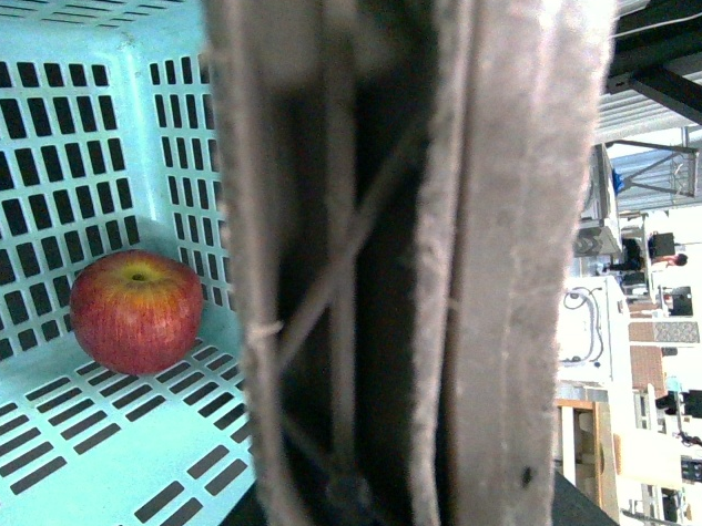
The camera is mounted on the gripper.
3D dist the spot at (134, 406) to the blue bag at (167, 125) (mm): not found
the red apple distance from lens (mm): 255
the spot at (130, 498) vs the spot at (63, 192) nearer camera: spot at (130, 498)
